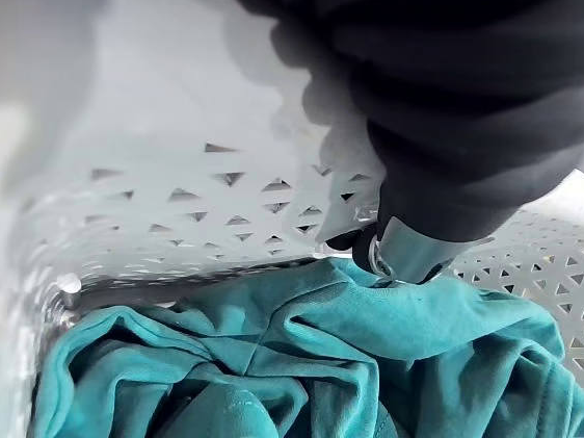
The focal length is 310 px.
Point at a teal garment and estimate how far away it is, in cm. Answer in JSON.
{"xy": [321, 349], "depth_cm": 12.1}
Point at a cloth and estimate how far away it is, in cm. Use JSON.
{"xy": [487, 48], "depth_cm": 4.3}
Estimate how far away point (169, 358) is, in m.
0.121
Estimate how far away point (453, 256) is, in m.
0.088
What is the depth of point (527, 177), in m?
0.060
